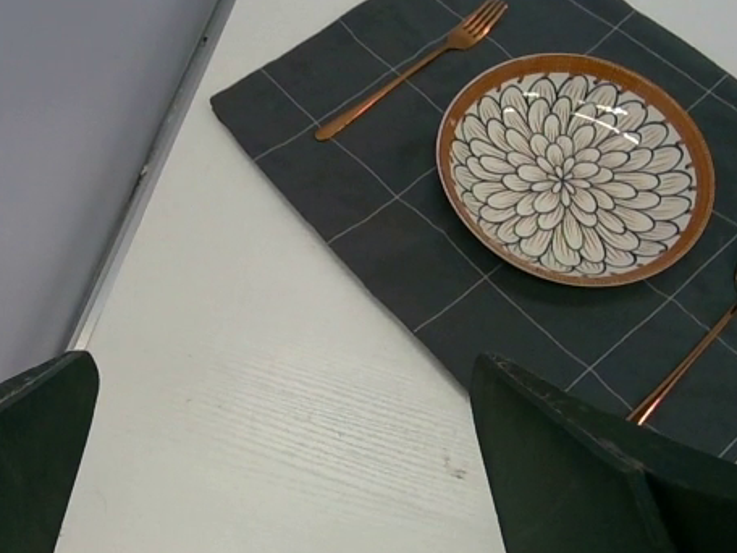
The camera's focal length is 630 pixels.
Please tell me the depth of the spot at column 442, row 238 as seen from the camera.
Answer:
49.7 cm
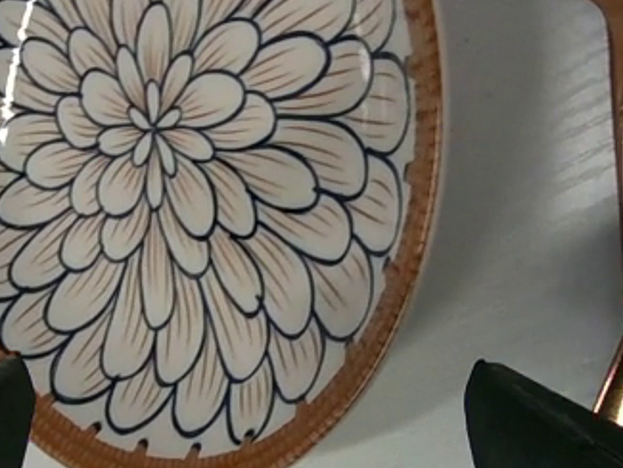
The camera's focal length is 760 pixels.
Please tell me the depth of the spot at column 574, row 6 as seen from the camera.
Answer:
16.3 cm
